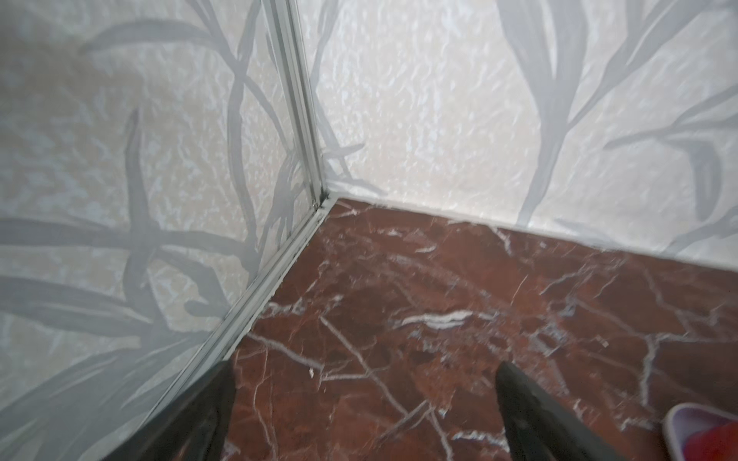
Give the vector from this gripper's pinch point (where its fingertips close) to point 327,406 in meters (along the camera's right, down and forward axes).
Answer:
(-0.039, 0.114, 0.164)

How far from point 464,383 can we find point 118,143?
39.5 cm

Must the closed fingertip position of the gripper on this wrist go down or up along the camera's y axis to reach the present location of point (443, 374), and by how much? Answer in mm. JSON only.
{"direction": "down", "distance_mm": 93}

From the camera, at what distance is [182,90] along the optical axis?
0.28m

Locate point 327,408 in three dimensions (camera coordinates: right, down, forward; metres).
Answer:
(-0.040, 0.166, 0.256)

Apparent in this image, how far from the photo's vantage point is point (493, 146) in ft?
1.29

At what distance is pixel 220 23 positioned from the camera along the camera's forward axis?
0.30m

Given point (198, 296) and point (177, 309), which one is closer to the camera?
point (177, 309)

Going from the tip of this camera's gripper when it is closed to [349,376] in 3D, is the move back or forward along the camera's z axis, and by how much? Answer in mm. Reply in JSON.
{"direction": "forward", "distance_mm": 183}

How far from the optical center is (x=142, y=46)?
0.777ft

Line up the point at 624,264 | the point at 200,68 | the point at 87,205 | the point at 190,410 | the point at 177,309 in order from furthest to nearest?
the point at 624,264
the point at 177,309
the point at 200,68
the point at 87,205
the point at 190,410

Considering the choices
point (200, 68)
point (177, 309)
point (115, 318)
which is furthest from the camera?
point (177, 309)

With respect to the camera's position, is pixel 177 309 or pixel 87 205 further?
pixel 177 309

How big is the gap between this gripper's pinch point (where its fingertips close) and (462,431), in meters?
0.21

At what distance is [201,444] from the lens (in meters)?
0.08

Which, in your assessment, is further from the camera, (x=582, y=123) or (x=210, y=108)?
(x=582, y=123)

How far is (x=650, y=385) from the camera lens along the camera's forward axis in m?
0.26

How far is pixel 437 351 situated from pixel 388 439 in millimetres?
95

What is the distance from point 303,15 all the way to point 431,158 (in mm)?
273

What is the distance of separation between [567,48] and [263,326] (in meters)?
0.48

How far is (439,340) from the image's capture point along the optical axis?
299 millimetres

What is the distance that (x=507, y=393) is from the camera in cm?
8.5

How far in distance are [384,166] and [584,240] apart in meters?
0.34

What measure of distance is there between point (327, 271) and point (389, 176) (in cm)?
21.0

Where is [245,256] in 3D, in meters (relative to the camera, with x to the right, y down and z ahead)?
(-0.192, 0.040, 0.408)

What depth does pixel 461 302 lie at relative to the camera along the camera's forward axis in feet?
1.09

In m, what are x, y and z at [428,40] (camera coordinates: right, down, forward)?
(0.080, -0.232, 0.340)
